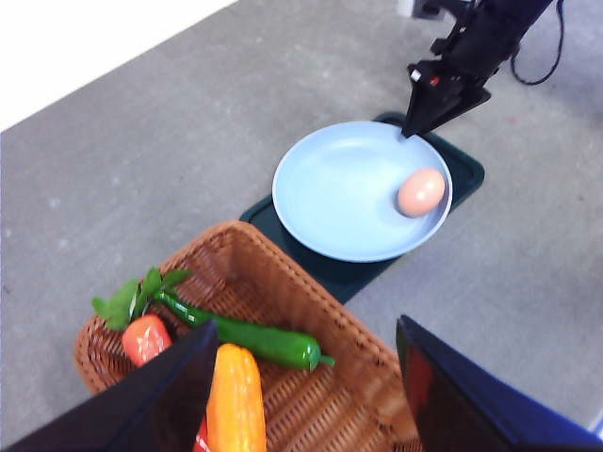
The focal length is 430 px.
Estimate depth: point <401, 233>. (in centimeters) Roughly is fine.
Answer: ~48 centimeters
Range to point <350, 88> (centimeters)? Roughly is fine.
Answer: ~64 centimeters
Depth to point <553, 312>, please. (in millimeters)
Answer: ~421 millimeters
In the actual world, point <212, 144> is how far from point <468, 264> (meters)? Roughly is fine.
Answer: ~0.37 meters
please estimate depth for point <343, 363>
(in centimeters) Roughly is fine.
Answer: ~38 centimeters
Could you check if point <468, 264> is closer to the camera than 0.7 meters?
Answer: yes
